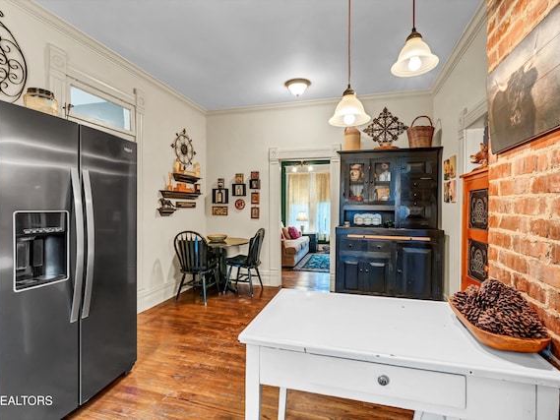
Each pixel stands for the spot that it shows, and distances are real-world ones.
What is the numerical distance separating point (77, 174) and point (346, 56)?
2.82 metres

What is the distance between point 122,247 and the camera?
2.14 m

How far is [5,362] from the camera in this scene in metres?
1.41

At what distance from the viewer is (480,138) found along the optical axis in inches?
116

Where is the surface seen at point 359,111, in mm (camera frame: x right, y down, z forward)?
(475, -586, 1760)

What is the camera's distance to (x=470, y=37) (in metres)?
2.70

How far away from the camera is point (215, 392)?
6.67 ft

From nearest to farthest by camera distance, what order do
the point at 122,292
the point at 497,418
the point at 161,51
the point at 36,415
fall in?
the point at 497,418, the point at 36,415, the point at 122,292, the point at 161,51

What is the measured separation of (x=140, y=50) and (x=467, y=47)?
3.27 meters

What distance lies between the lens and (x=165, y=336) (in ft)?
9.53

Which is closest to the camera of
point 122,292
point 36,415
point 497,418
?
point 497,418

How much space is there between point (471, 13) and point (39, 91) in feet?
11.0

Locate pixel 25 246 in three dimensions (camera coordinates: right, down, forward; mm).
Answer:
(-1383, 198, 1594)

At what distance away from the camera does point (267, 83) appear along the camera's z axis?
3.90 m

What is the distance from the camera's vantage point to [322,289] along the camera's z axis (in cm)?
466

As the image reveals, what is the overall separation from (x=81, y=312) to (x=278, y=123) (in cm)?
380

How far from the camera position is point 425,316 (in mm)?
1249

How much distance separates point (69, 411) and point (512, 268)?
244 cm

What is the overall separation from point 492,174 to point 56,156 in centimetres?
225

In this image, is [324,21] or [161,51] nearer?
[324,21]

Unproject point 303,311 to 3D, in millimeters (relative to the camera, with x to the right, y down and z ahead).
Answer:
(103, 444, 1290)

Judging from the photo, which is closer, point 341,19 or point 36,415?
point 36,415

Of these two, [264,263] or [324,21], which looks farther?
[264,263]
